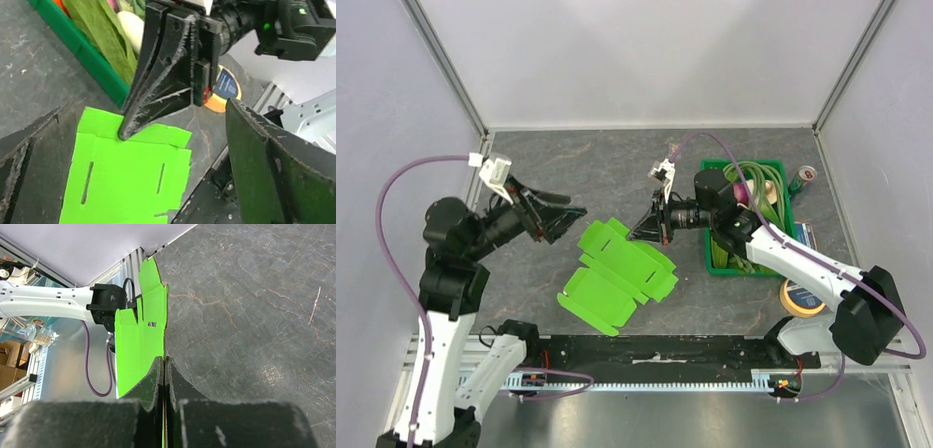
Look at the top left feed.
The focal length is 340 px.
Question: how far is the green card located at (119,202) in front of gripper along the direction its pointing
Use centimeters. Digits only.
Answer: 2.4

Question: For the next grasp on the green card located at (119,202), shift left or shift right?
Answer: left

